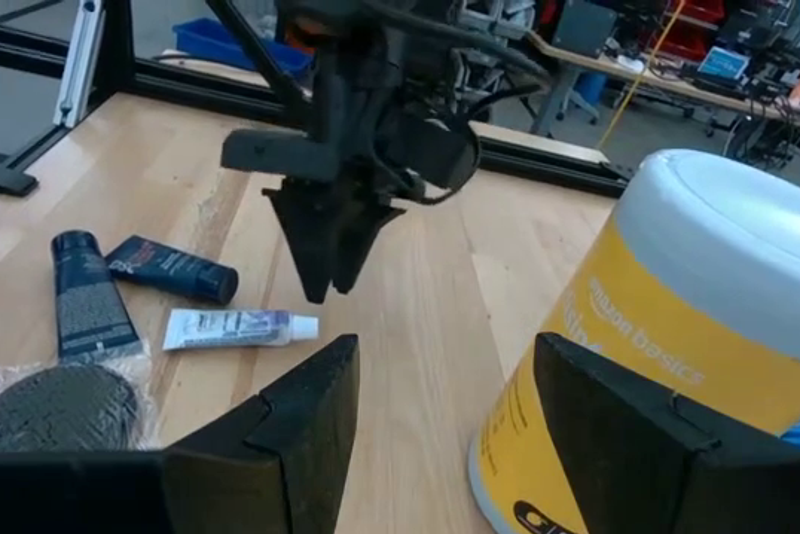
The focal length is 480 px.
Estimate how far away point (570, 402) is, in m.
0.088
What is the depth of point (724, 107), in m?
2.241
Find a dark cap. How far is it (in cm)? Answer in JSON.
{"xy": [216, 281], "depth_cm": 34.6}
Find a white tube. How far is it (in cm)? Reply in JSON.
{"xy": [200, 327], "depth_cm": 32.4}
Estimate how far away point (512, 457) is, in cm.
25.6
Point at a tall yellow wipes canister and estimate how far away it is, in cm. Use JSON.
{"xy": [715, 296], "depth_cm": 16.0}
